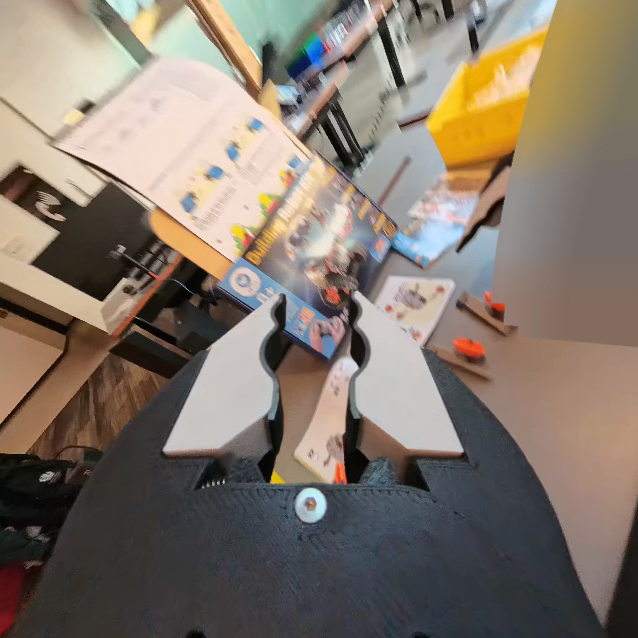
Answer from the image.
### Need depth of the kit box seen at (321, 238) from the camera. Reply in plain English.
19.0 in or so.

### which one is more distant point (74, 513) or the open instruction booklet seen at (416, 305)
Reply in plain English.
The open instruction booklet seen at (416, 305).

### I'm trying to figure out how much farther back point (419, 41) is than point (410, 372). Any idea? Reply in plain English.
The gap is 131.5 in.

### depth from camera for point (47, 127)
Reply in plain English.
About 120.8 in.

